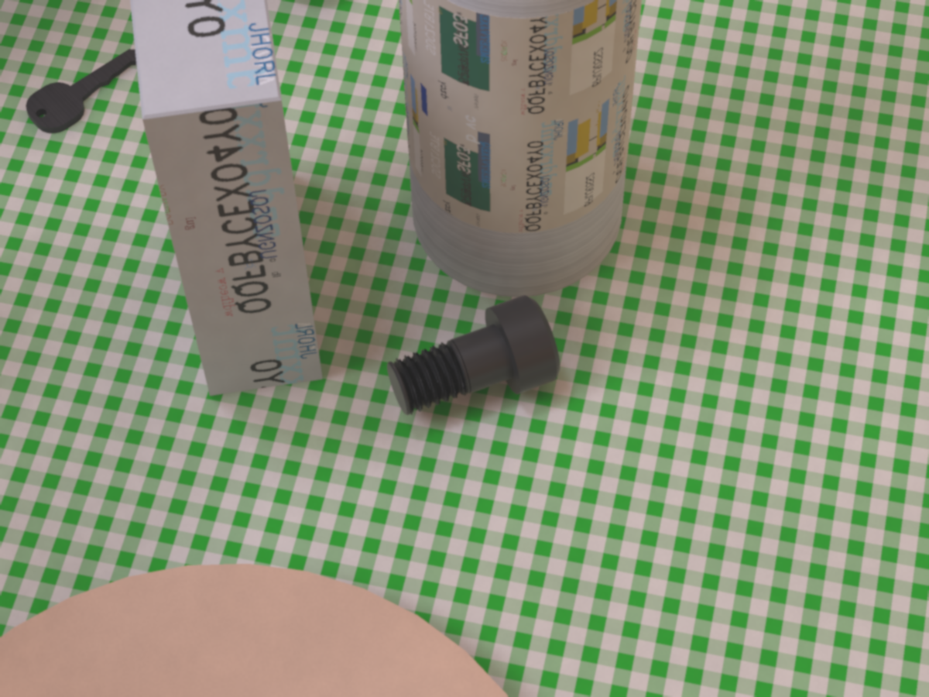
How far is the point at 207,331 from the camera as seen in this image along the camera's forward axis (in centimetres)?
66.2

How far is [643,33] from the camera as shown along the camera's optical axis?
77.7 centimetres

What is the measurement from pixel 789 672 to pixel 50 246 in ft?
0.987

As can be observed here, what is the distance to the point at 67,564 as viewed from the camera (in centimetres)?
66.5

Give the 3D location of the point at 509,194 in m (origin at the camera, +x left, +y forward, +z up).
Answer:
(-0.015, 0.663, 0.050)

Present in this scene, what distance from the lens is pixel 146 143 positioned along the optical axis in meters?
0.753

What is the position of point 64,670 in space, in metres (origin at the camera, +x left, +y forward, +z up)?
(0.125, 0.633, -0.100)

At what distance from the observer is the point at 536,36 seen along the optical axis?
1.952ft

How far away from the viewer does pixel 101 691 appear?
2.073 feet

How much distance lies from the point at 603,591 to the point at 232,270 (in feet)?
0.518

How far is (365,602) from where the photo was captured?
0.641 m

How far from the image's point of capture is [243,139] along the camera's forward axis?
22.80 inches

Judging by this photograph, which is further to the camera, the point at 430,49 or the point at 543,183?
the point at 543,183

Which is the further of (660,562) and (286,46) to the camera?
(286,46)

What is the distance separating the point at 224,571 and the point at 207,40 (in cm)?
17.3

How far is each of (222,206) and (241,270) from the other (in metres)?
0.035
